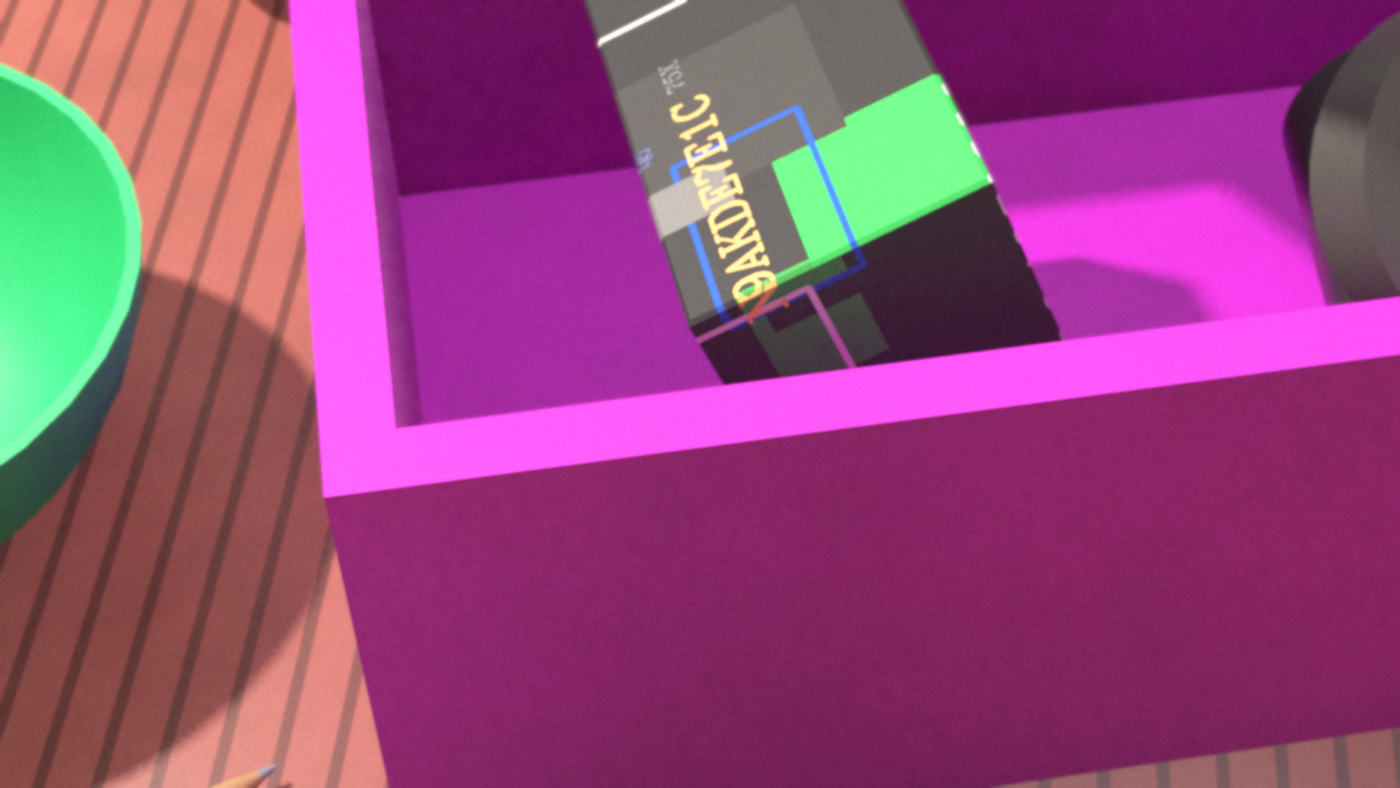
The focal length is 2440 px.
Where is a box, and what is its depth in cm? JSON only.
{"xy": [814, 186], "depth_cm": 44.3}
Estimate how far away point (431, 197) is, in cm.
60.4
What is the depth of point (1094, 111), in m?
0.62
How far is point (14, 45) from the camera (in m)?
0.65
